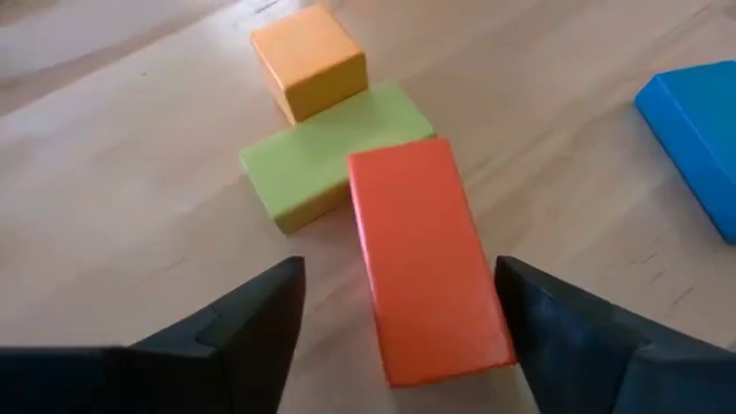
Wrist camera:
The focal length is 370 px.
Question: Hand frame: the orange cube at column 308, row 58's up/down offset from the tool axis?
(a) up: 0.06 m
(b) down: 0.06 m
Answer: a

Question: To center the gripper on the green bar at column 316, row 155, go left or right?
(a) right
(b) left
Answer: b

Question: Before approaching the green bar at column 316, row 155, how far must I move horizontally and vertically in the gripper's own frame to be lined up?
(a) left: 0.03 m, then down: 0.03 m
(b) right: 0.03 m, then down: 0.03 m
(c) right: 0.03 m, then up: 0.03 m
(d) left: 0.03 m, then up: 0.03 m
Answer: d

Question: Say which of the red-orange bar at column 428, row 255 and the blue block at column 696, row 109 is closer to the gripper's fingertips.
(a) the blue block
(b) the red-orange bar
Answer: b

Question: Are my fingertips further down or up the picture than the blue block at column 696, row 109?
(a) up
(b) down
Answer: b

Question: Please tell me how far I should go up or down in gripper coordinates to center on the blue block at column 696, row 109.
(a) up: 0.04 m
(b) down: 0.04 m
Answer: a

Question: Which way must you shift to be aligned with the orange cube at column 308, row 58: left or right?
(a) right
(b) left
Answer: b

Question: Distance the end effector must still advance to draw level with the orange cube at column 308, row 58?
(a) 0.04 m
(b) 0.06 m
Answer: a

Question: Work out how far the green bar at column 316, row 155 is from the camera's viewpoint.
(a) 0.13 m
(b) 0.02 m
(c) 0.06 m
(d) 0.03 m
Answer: a

